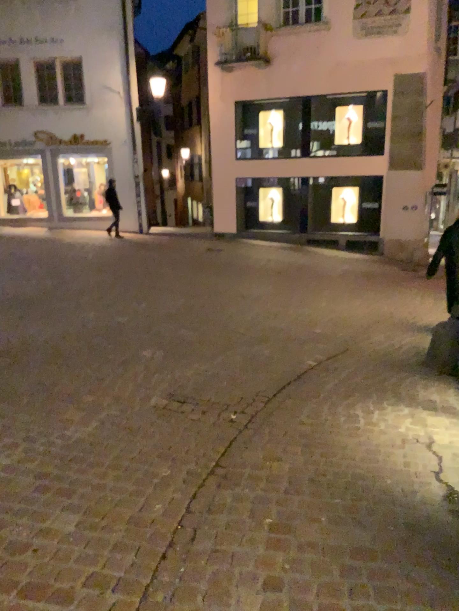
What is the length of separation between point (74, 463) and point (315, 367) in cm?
241

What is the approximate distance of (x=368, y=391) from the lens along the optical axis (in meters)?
3.83

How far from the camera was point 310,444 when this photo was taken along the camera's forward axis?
9.55 ft

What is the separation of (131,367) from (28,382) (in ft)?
2.58

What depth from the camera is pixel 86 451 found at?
8.90ft

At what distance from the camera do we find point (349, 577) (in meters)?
1.80

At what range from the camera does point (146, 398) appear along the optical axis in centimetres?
351

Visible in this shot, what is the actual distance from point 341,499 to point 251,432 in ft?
2.83

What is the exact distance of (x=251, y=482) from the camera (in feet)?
8.14

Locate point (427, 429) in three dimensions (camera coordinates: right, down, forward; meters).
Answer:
(1.21, 0.79, 3.10)

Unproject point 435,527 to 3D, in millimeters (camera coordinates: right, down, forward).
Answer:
(847, 939, 2102)

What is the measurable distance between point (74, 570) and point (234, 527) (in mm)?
640

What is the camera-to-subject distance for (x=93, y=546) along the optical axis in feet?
6.47

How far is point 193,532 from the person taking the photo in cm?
209

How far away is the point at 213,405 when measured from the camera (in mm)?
3480

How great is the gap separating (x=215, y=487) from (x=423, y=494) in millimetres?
962

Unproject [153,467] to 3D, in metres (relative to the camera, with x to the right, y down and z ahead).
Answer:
(-0.38, 0.85, 2.59)
